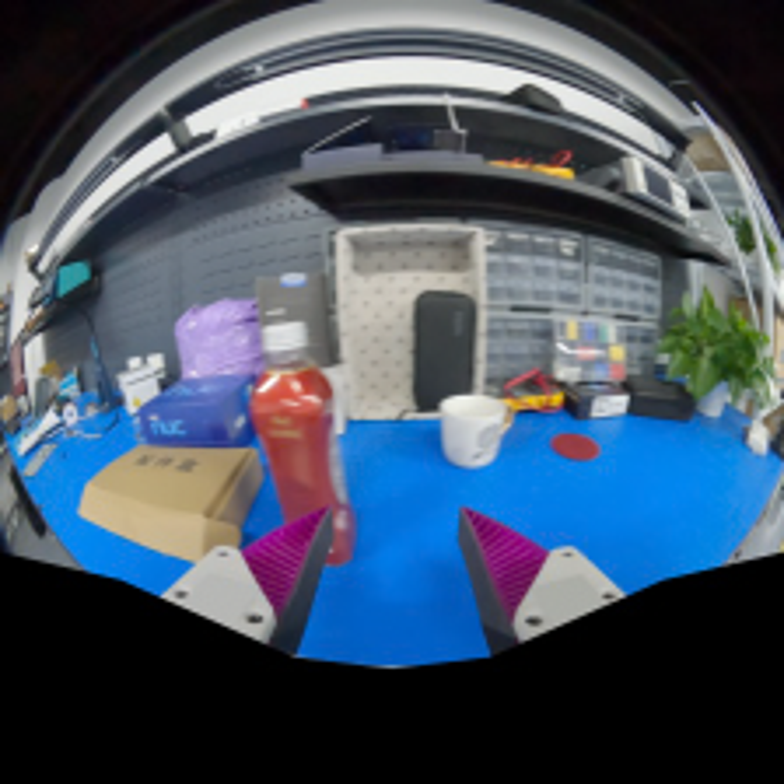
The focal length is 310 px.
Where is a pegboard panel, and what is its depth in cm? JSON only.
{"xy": [404, 316], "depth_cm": 58.4}
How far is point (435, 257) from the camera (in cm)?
54.7
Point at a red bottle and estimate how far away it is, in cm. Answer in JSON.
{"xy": [299, 439], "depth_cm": 21.7}
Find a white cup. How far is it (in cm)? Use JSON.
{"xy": [474, 432], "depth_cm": 38.5}
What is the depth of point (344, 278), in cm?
52.1
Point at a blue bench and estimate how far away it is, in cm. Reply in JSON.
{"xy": [421, 526], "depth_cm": 31.8}
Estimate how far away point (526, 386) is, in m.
0.602
